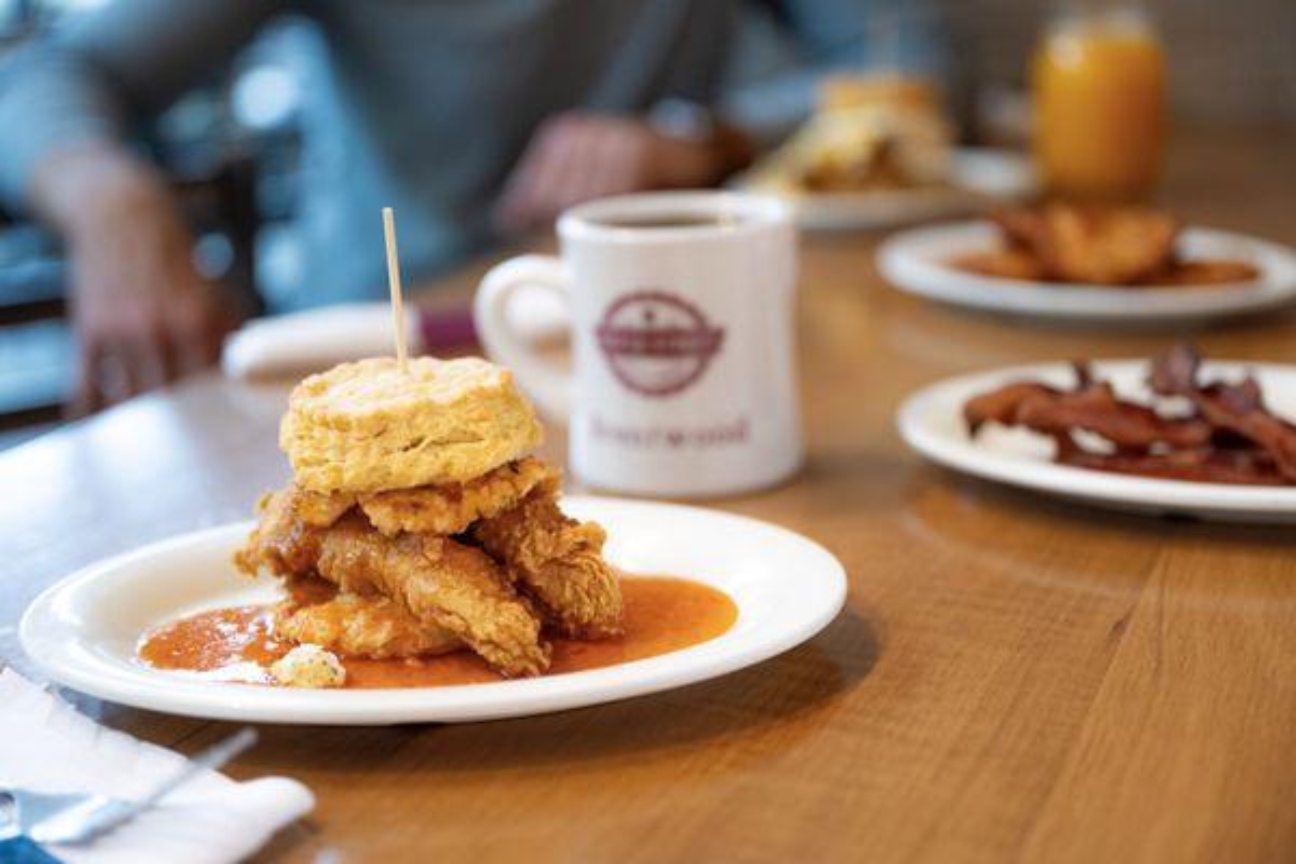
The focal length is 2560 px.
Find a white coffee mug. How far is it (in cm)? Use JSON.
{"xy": [666, 340], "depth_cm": 94.5}
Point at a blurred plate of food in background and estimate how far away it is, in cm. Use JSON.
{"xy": [884, 160], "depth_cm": 167.7}
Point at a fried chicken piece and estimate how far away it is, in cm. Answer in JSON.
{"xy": [405, 579], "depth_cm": 75.0}
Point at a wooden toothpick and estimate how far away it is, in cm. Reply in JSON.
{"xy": [396, 290], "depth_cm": 77.9}
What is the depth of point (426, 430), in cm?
74.7
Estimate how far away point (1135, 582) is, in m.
0.842
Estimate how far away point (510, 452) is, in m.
0.760
